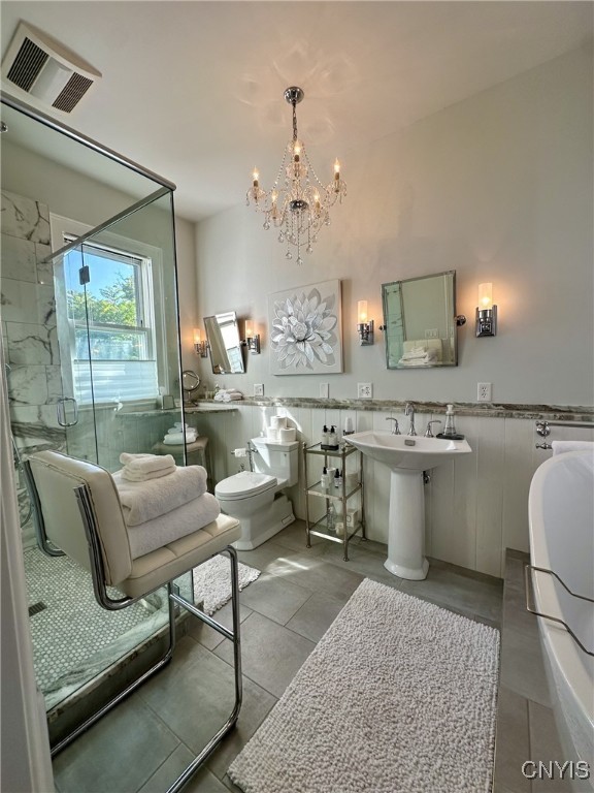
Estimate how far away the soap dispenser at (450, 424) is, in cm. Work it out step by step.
Edges: (450, 404), (450, 440)
Physical span ≈ 22.0 cm
Span in pixels = 440 - 404 = 36 px
Focal length ≈ 310 px
Depth = focal length · physical span / span in pixels = 310 · 22.0 / 36 = 189.4 cm
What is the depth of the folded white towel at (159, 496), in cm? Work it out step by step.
Edges: (119, 500), (206, 475)
Physical span ≈ 28.3 cm
Span in pixels = √((206 - 119)² + (500 - 475)²) = 91 px
Depth = focal length · physical span / span in pixels = 310 · 28.3 / 91 = 96.4 cm
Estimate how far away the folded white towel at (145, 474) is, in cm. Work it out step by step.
Edges: (121, 473), (175, 470)
Physical span ≈ 17.9 cm
Span in pixels = √((175 - 121)² + (473 - 470)²) = 54 px
Depth = focal length · physical span / span in pixels = 310 · 17.9 / 54 = 102.8 cm
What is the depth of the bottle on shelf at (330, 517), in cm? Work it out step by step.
Edges: (330, 501), (330, 531)
Physical span ≈ 23.5 cm
Span in pixels = 531 - 501 = 30 px
Depth = focal length · physical span / span in pixels = 310 · 23.5 / 30 = 242.8 cm
